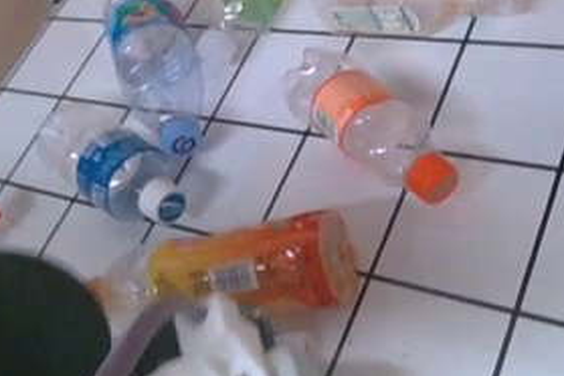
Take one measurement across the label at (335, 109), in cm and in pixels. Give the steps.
True span ≈ 5.1 cm
Endpoints: (317, 127), (371, 78)
Span in the image = sqrt((371 - 317)^2 + (127 - 78)^2) = 73 px
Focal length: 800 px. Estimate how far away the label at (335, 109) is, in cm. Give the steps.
Depth = focal length * true span / span in the image = 800 * 5.1 / 73 = 55.9 cm
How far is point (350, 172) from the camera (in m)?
0.584
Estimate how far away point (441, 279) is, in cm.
50.1
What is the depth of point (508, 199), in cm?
51.5
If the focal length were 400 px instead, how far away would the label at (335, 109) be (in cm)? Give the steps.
Depth = focal length * true span / span in the image = 400 * 5.1 / 73 = 27.9 cm
